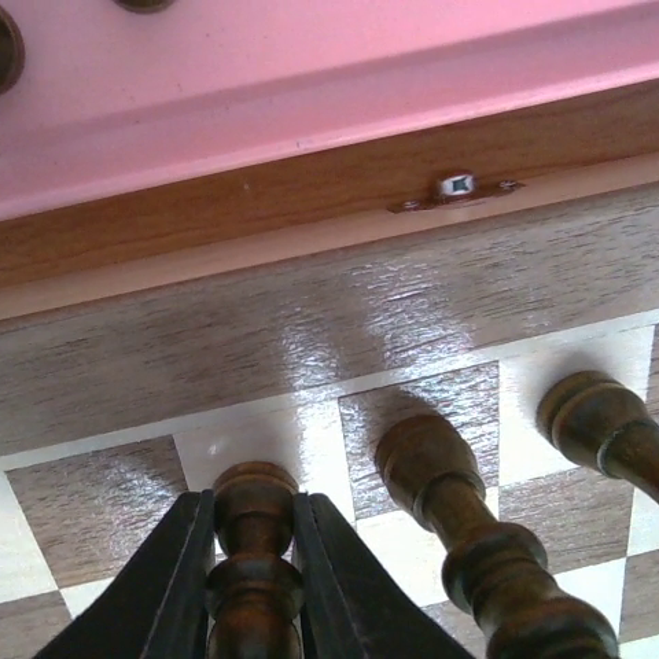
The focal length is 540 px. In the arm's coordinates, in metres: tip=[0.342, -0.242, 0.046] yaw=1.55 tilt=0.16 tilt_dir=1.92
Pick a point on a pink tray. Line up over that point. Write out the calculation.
Pink tray: at (126, 102)
Going straight down, the gripper lands at: (255, 525)
Gap right in the picture ~ -0.018 m
Gap up in the picture ~ 0.070 m
Picture right, in the arm's axes = (cos(yaw), sin(yaw)) = (cos(1.55), sin(1.55)) = (0.021, 1.000)
Picture up, in the arm's axes = (-sin(yaw), cos(yaw)) = (-1.000, 0.021)
Move = gap right * picture right + gap up * picture up = -0.018 * (0.021, 1.000) + 0.070 * (-1.000, 0.021) = (-0.070, -0.017) m
New position = tip + move = (0.342, -0.242) + (-0.070, -0.017) = (0.272, -0.259) m
Length of the move = sqrt((-0.070)**2 + (-0.017)**2) = 0.072 m
Lined up to begin with (within 0.02 m)? 0.072 >= 0.02, so no
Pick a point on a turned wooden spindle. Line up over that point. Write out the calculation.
Turned wooden spindle: at (496, 577)
Going straight down, the gripper lands at: (255, 525)
Gap right in the picture ~ 0.028 m
Gap up in the picture ~ 0.011 m, after correcting for the viewing angle (in raw pixels, the point is below the landing spot)
Picture right, in the arm's axes = (cos(yaw), sin(yaw)) = (cos(1.55), sin(1.55)) = (0.021, 1.000)
Picture up, in the arm's axes = (-sin(yaw), cos(yaw)) = (-1.000, 0.021)
Move = gap right * picture right + gap up * picture up = 0.028 * (0.021, 1.000) + 0.011 * (-1.000, 0.021) = (-0.010, 0.028) m
New position = tip + move = (0.342, -0.242) + (-0.010, 0.028) = (0.332, -0.214) m
Length of the move = sqrt((-0.010)**2 + 0.028**2) = 0.030 m
Lined up to begin with (within 0.02 m)? 0.030 >= 0.02, so no
